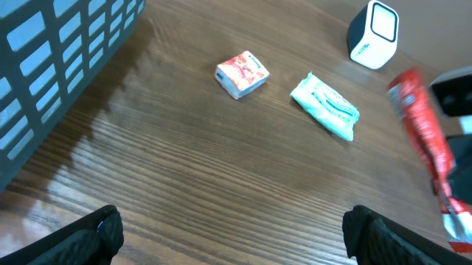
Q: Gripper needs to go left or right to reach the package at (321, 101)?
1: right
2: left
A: 1
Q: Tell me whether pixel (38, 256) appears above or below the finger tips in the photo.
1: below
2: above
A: 1
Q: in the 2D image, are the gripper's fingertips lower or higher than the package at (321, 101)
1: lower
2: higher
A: 1
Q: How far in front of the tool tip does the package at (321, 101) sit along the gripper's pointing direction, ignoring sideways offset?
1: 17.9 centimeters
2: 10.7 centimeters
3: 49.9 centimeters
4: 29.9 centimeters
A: 4
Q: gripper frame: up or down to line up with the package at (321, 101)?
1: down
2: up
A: 1
